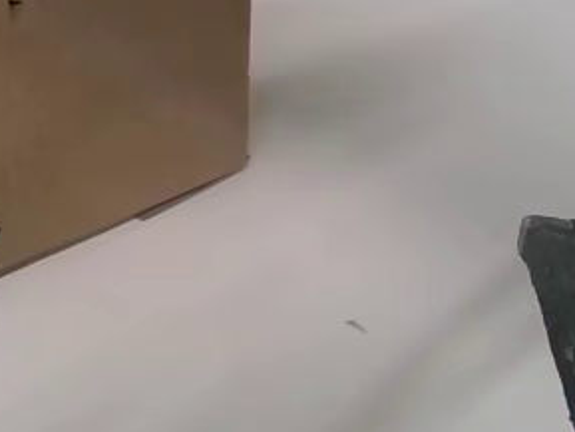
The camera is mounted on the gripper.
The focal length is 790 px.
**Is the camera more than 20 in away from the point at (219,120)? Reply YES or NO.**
NO

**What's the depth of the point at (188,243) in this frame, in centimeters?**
27.0

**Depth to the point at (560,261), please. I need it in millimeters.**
99

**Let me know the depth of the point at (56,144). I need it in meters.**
0.226

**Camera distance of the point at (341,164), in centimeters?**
32.0

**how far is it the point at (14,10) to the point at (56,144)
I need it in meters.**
0.044

